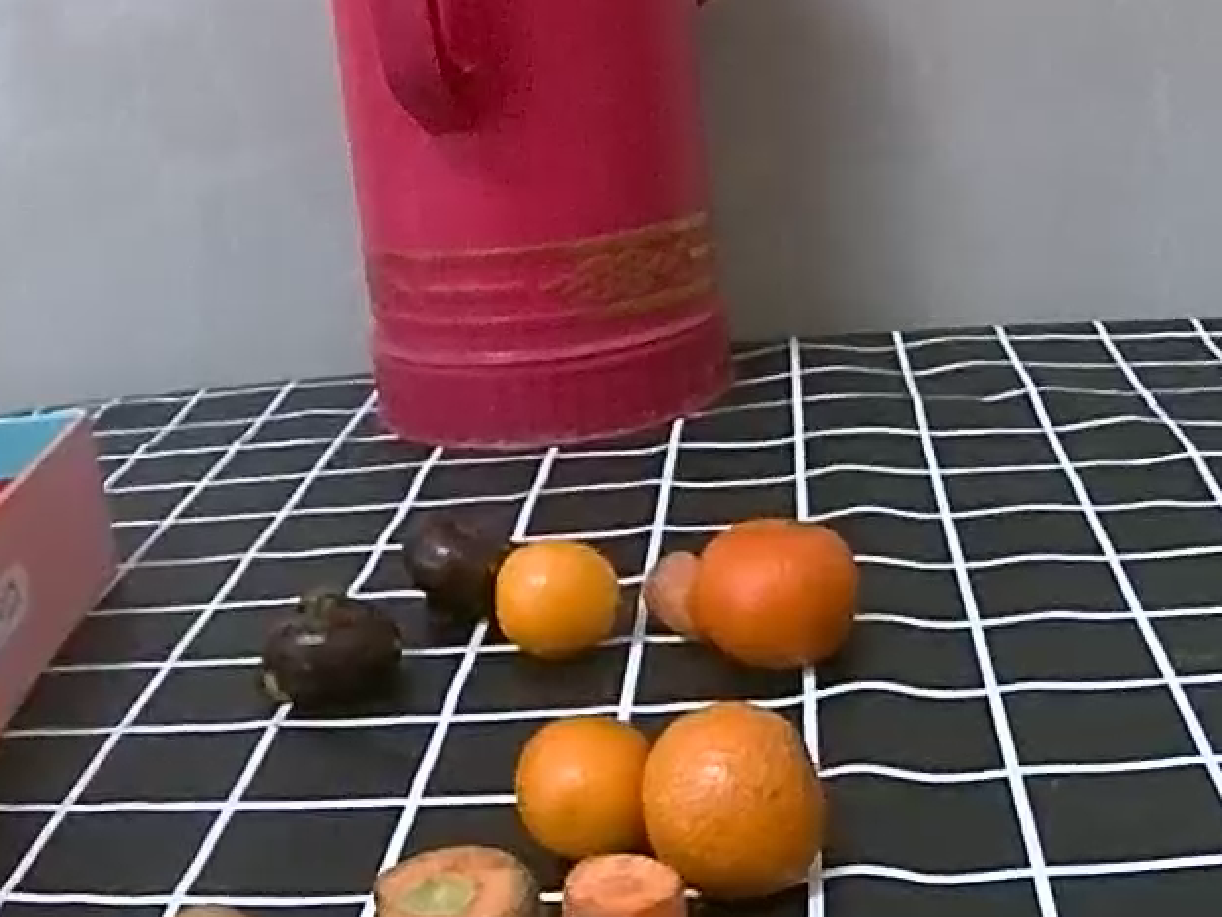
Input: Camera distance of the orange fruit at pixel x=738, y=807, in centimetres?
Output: Approximately 28.7 centimetres
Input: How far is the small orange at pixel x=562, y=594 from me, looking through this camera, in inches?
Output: Approximately 15.7 inches
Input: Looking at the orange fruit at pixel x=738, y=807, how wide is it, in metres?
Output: Approximately 0.035 metres
